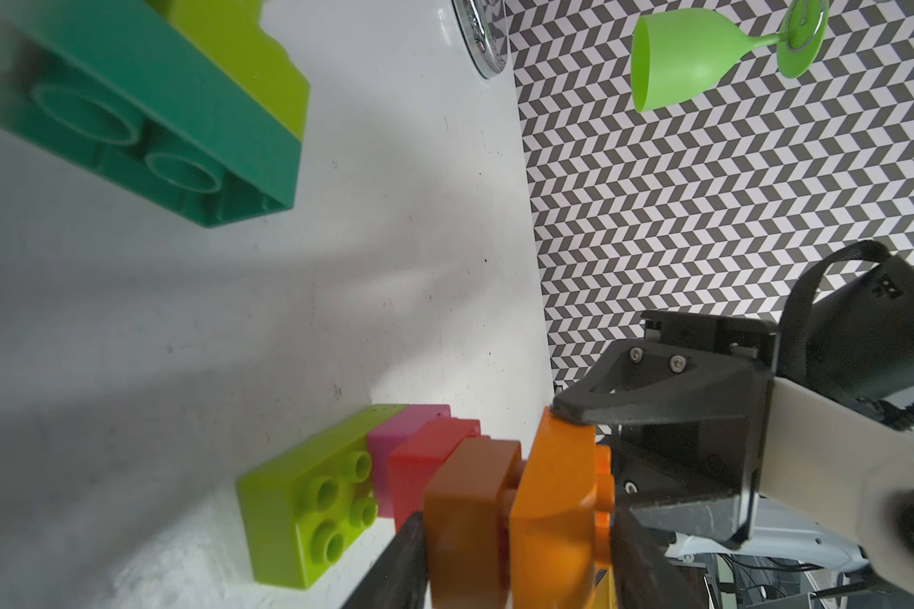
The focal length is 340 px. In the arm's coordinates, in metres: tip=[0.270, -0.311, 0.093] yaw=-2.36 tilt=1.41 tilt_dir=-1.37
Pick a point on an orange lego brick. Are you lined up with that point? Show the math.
Orange lego brick: pixel (464, 513)
Spot straight below the gripper: (336, 519)
Error right in the image ≈ -0.021 m (measured in the arm's xy plane; from this camera angle, the point appears right of the landing spot)
Error up in the image ≈ 0.001 m
Image right, in the arm's axes = (cos(yaw), sin(yaw)) = (cos(-2.36), sin(-2.36)) = (-0.710, -0.704)
Image up, in the arm's axes = (-sin(yaw), cos(yaw)) = (0.704, -0.710)
Move = error right * image right + error up * image up = -0.021 * (-0.710, -0.704) + 0.001 * (0.704, -0.710) = (0.016, 0.014) m
Target = tip + move = (0.270, -0.311) + (0.016, 0.014) = (0.286, -0.297) m
Length of the move = sqrt(0.016^2 + 0.014^2) = 0.021 m
Lined up (within 0.02 m)? 0.021 >= 0.02, so no
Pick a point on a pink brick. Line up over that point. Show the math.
Pink brick: pixel (403, 425)
Spot straight below the gripper: (336, 519)
Error right in the image ≈ 0.015 m
Error up in the image ≈ 0.030 m
Image right, in the arm's axes = (cos(yaw), sin(yaw)) = (cos(-2.36), sin(-2.36)) = (-0.710, -0.704)
Image up, in the arm's axes = (-sin(yaw), cos(yaw)) = (0.704, -0.710)
Move = error right * image right + error up * image up = 0.015 * (-0.710, -0.704) + 0.030 * (0.704, -0.710) = (0.010, -0.032) m
Target = tip + move = (0.270, -0.311) + (0.010, -0.032) = (0.280, -0.343) m
Length of the move = sqrt(0.010^2 + (-0.032)^2) = 0.034 m
Already lined up (within 0.02 m)? 0.034 >= 0.02, so no
